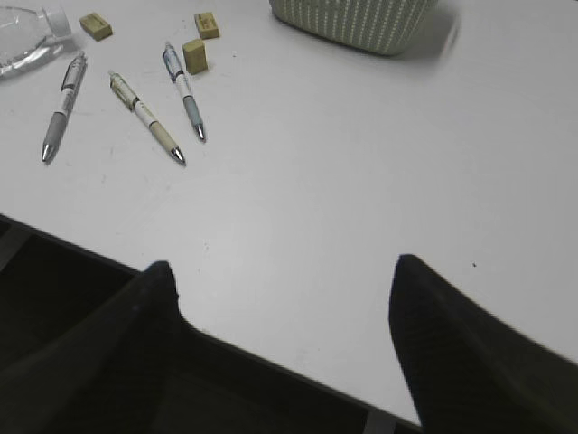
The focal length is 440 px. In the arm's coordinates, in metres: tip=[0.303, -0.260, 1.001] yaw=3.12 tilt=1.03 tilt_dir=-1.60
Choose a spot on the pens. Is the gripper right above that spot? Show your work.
Pens: at (149, 118)
Spot straight below the gripper: (280, 422)
Gap right in the image ~ -0.127 m
Gap up in the image ~ 0.268 m
Image right, in the arm's axes = (cos(yaw), sin(yaw)) = (cos(3.12), sin(3.12)) = (-1.000, 0.022)
Image up, in the arm's axes = (-sin(yaw), cos(yaw)) = (-0.022, -1.000)
Move = gap right * image right + gap up * image up = -0.127 * (-1.000, 0.022) + 0.268 * (-0.022, -1.000) = (0.121, -0.271) m
Goal = tip + move = (0.303, -0.260) + (0.121, -0.271) = (0.424, -0.531) m
Length of the move = sqrt(0.121**2 + (-0.271)**2) = 0.297 m
Lined up (within 0.02 m)? 0.297 >= 0.02, so no
